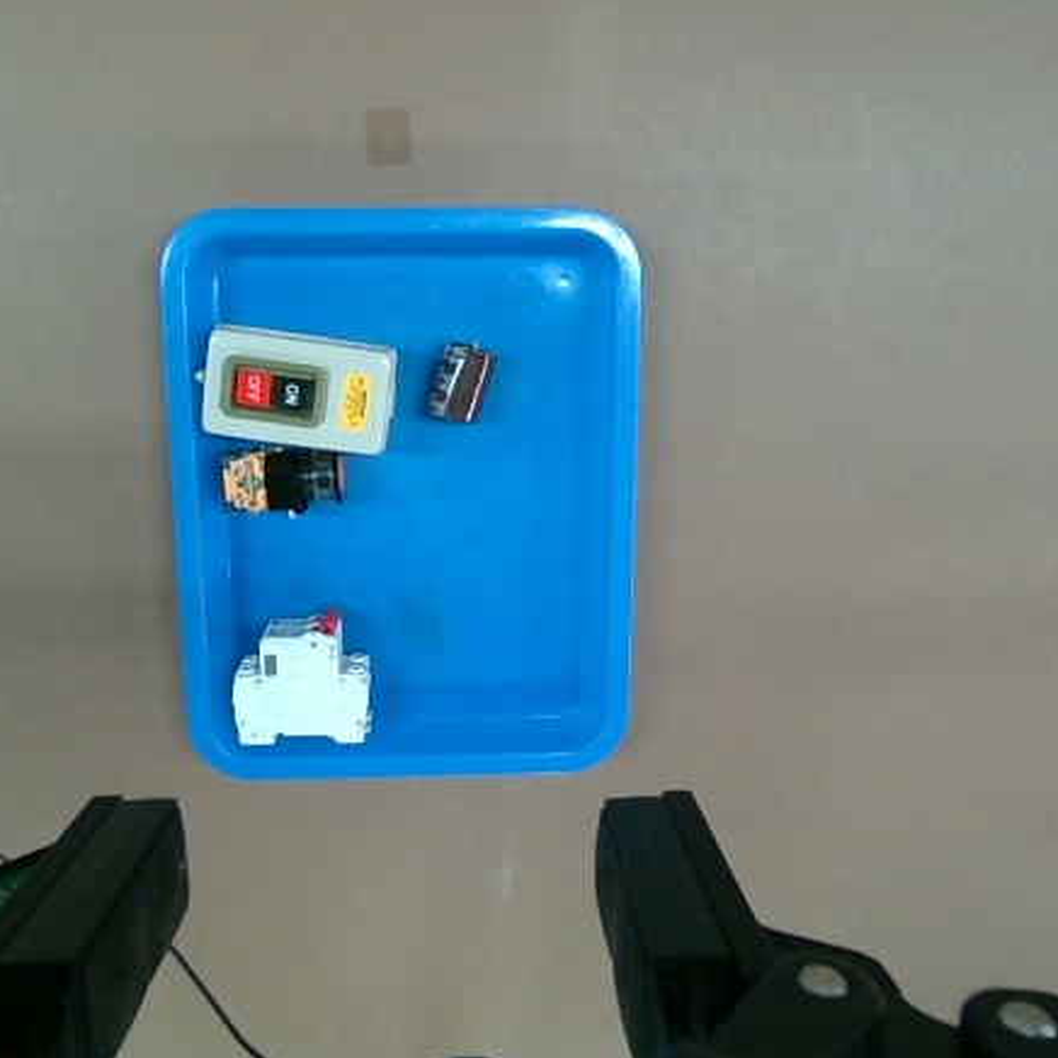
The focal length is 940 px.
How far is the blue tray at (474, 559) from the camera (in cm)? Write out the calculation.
Real size ≈ 32.9 cm
Edge pixels: (400, 209), (400, 775)
Size in the image = 775 − 209 = 566 px
Distance from the camera = focal length × real size ÷ size in the image = 940 × 32.9 ÷ 566 = 54.6 cm
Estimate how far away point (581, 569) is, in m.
0.577
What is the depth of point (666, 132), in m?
0.529
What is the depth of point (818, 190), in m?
0.538
